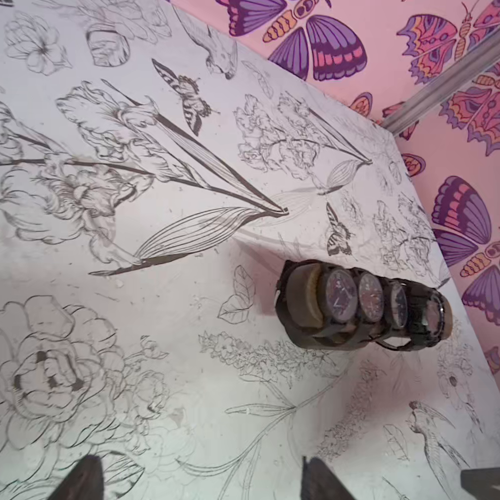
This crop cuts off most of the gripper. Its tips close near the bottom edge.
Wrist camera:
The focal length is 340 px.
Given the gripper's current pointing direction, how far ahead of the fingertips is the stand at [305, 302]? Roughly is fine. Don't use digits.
sixteen centimetres
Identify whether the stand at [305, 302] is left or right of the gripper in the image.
right
